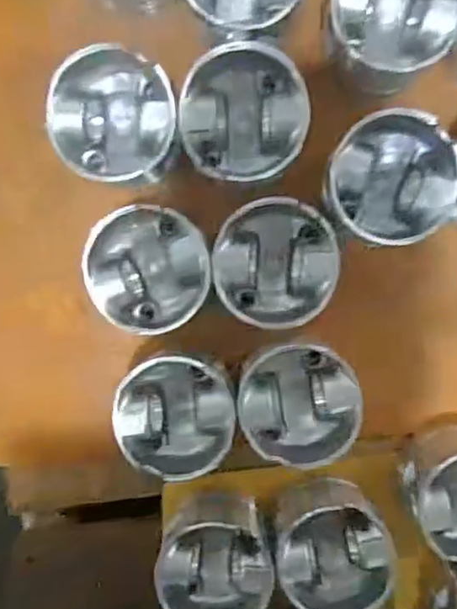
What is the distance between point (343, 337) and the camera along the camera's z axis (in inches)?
20.28

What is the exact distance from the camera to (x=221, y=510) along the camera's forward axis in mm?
502

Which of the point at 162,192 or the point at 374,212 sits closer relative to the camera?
the point at 374,212

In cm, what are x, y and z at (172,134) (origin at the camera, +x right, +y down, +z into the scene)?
(-3.7, -11.4, 42.8)

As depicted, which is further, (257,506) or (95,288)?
(257,506)

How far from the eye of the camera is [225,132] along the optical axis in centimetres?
46.1

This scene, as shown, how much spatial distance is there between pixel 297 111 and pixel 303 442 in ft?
0.77

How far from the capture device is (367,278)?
1.662 ft

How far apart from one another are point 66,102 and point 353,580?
406 mm

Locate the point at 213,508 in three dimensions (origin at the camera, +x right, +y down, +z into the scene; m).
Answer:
(-0.012, 0.168, 0.502)

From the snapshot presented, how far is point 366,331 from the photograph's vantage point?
1.700ft

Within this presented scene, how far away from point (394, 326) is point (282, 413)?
0.13 meters

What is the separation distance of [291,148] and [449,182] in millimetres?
110

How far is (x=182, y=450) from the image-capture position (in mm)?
460

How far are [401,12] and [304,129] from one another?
0.365 feet

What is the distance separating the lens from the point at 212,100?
1.389 feet

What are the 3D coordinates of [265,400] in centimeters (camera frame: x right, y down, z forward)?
(2.7, 6.9, 44.2)

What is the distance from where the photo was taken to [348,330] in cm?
51.4

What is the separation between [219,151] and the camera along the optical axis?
45.9 centimetres

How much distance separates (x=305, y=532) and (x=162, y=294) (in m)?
0.22

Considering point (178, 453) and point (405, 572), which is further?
point (405, 572)
